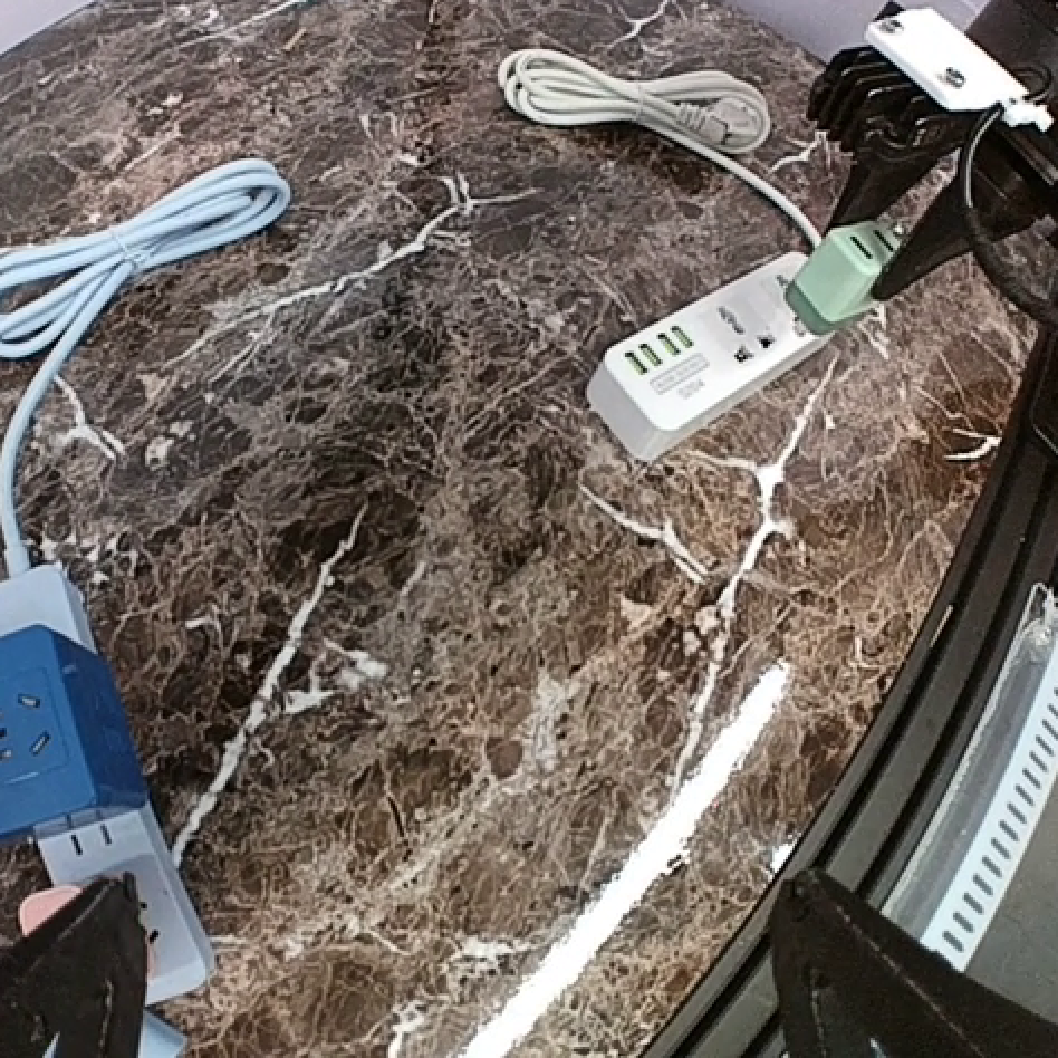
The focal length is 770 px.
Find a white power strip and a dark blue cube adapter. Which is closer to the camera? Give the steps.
White power strip: pixel (715, 353), depth ~ 34.4 cm
Dark blue cube adapter: pixel (25, 751), depth ~ 19.8 cm
Depths: 19.8 < 34.4
Answer: dark blue cube adapter
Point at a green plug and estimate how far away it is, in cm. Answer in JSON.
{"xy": [829, 293], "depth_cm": 27.8}
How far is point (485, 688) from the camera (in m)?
0.307
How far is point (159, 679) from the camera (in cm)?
29.4
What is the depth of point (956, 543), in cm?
35.7
